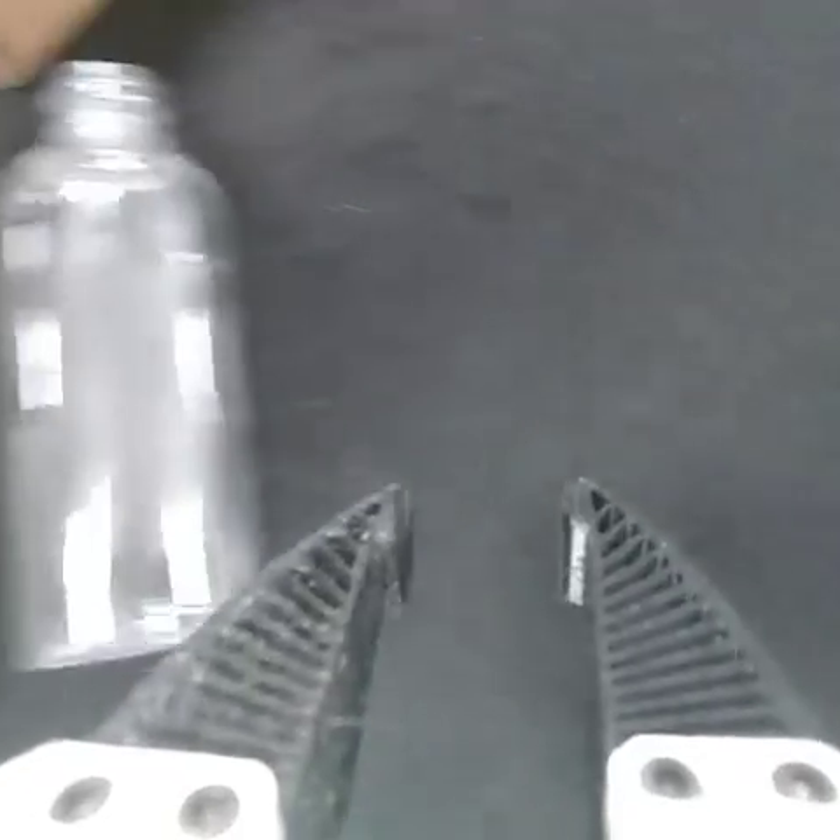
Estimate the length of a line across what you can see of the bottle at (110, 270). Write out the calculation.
Actual size ≈ 13.1 cm
Edges: (96, 63), (137, 653)
Size in pixels = √((137 - 96)² + (653 - 63)²) = 591 px
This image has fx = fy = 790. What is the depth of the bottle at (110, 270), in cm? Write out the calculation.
Distance from the camera = focal length · actual size / size in pixels = 790 · 13.1 / 591 = 17.5 cm
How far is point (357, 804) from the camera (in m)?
0.172
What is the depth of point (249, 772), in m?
0.076
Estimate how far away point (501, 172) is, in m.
0.191
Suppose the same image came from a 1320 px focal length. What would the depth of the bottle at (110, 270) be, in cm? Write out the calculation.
Distance from the camera = focal length · actual size / size in pixels = 1320 · 13.1 / 591 = 29.3 cm
